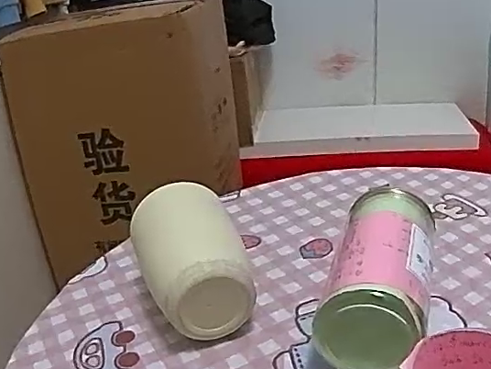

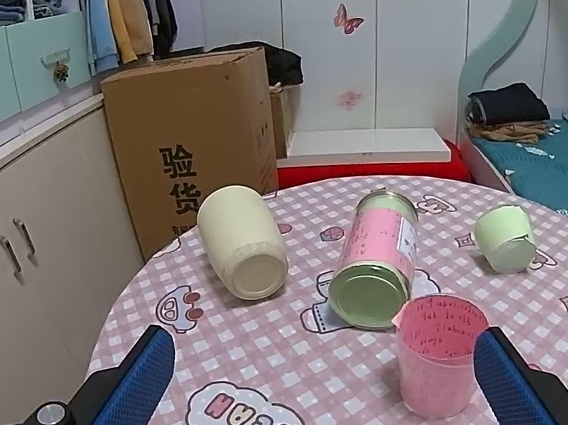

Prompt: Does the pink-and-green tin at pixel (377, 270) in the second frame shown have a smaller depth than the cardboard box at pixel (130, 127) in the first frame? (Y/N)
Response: Y

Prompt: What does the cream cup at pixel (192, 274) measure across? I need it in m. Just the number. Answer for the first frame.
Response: 0.074

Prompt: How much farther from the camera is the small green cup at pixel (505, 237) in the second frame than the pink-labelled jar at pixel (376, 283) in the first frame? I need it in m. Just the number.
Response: 0.050

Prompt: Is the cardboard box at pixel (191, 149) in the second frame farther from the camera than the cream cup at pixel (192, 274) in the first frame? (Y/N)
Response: Y

